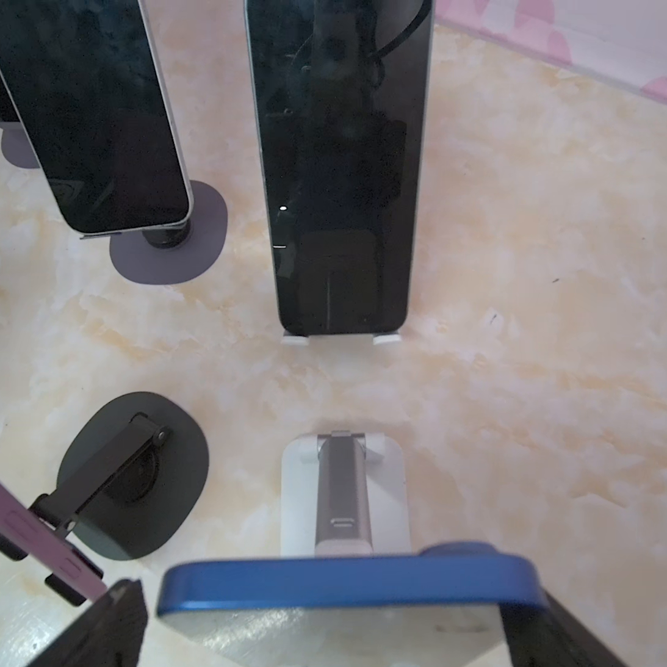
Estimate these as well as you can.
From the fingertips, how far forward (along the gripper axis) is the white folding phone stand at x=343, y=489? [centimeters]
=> Around 7.3 centimeters to go.
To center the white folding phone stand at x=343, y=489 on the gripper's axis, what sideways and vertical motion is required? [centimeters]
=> Move the gripper 0.9 centimeters right and 3.4 centimeters down.
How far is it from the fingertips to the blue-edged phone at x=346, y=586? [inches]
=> I estimate 1.2 inches.
